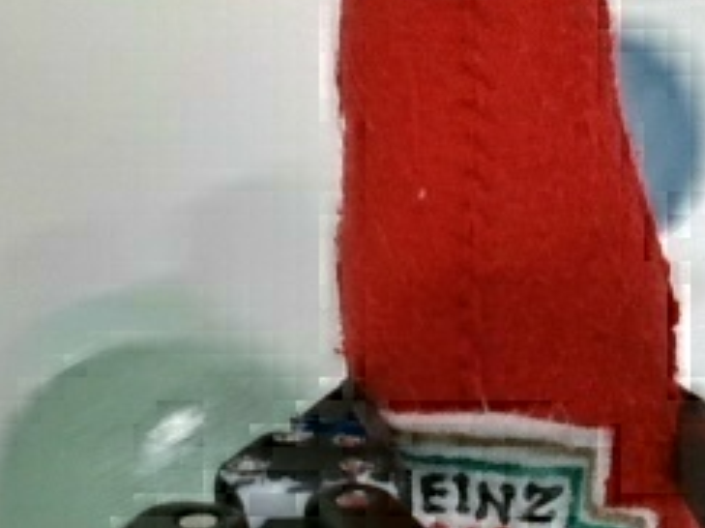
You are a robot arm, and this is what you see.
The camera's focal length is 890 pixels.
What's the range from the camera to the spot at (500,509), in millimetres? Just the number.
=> 144
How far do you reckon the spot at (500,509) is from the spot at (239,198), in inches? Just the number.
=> 11.7
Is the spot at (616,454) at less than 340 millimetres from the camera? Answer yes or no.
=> Yes
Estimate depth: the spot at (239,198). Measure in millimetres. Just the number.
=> 423
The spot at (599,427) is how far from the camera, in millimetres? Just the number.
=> 146
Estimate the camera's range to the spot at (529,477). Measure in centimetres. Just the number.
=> 14.5
